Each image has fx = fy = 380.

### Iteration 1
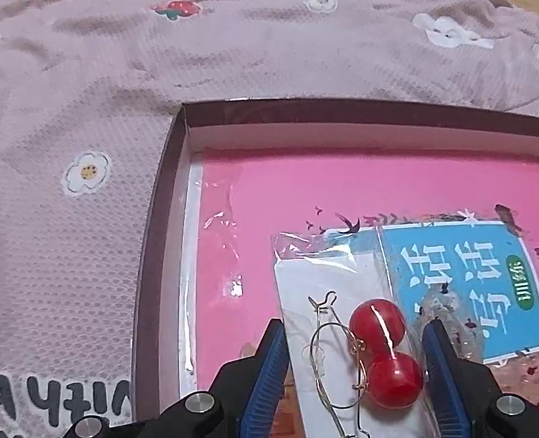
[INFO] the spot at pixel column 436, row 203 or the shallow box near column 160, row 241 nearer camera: The shallow box near column 160, row 241.

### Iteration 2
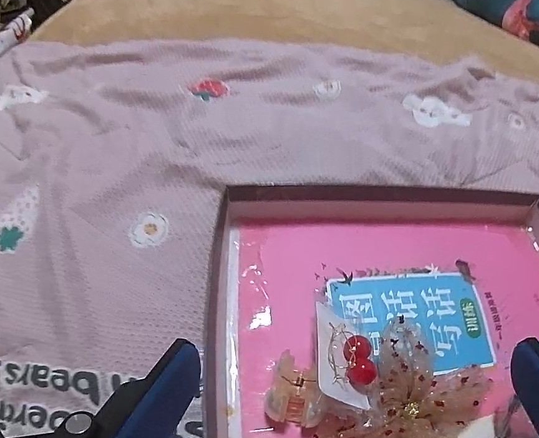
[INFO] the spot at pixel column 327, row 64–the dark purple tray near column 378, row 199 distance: 269 mm.
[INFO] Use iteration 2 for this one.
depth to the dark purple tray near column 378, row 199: 317 mm.
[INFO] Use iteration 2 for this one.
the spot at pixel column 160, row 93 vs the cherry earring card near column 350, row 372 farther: The spot at pixel column 160, row 93.
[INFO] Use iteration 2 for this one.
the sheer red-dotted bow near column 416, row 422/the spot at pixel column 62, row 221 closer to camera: The sheer red-dotted bow near column 416, row 422.
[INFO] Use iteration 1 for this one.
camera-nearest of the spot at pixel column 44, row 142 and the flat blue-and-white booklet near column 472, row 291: The flat blue-and-white booklet near column 472, row 291.
